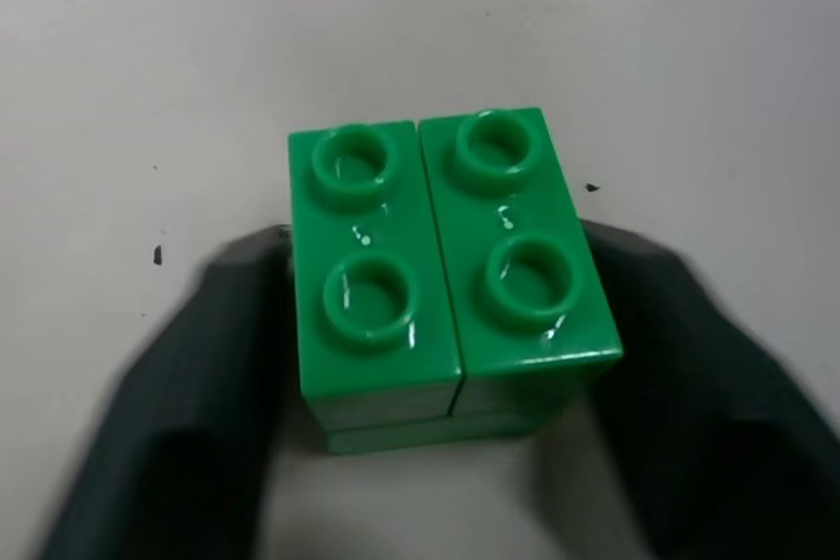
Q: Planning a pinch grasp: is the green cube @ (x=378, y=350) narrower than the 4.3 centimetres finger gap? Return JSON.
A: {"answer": true}
